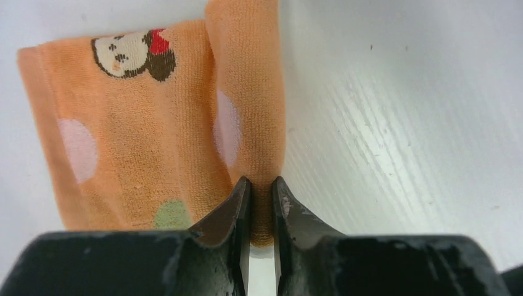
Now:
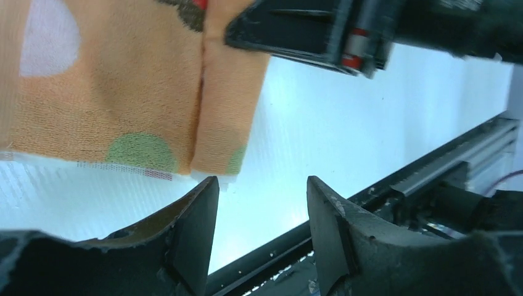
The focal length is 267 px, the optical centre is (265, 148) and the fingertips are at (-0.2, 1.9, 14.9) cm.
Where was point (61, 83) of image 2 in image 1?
[99, 178]
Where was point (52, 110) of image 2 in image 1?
[105, 200]
